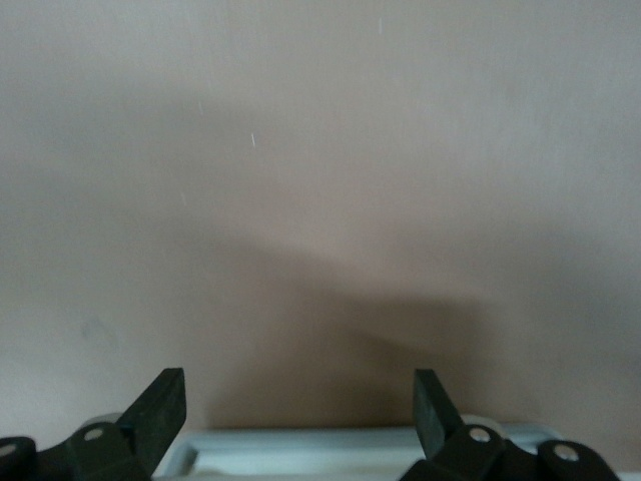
- extra depth of the surface at (493, 224) over the surface at (385, 20): 3.3 centimetres
- 3D dist the surface at (239, 21) to the surface at (493, 224): 19.1 centimetres
- the surface at (85, 295) depth (from camera): 26.9 centimetres
